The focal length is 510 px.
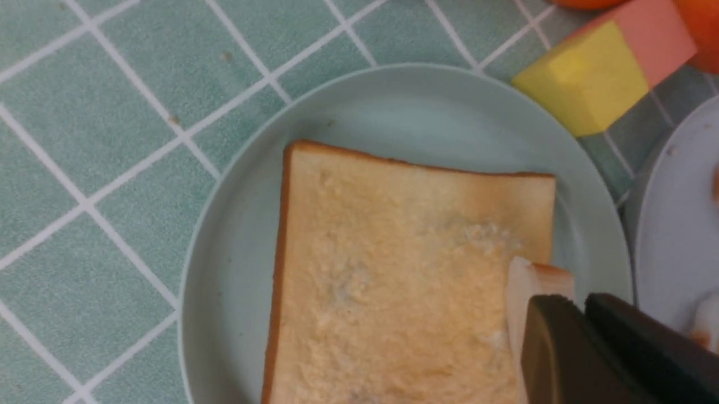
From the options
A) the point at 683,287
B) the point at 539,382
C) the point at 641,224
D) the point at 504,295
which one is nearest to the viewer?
the point at 539,382

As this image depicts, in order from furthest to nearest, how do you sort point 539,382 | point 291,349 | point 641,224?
point 641,224 > point 291,349 > point 539,382

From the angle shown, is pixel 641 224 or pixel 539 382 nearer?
pixel 539 382

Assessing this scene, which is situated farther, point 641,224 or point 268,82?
point 641,224

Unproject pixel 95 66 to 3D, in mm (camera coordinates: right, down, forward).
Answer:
(-100, -53, 187)

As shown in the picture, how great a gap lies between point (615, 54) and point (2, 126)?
0.237 m

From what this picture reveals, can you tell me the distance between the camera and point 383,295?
0.182 meters

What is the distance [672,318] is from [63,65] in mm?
293

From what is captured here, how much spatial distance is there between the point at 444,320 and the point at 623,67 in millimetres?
132

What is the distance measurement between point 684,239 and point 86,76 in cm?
28.6

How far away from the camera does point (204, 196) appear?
0.195 meters

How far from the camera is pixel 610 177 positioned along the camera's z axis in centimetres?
25.5

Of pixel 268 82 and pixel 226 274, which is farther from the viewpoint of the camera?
pixel 268 82

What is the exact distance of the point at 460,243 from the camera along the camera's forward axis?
0.192m

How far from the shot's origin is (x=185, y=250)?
0.627 feet

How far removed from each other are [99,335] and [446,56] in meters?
0.183

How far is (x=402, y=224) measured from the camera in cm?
18.7

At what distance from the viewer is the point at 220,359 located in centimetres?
18.0

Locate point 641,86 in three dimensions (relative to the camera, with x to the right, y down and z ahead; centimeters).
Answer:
(11.6, -5.4, 22.0)

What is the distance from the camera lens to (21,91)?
17.8 centimetres

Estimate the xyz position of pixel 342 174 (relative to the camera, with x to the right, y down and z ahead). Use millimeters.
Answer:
(-10, -13, 181)

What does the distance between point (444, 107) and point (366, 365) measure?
0.112 m

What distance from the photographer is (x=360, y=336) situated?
0.179m
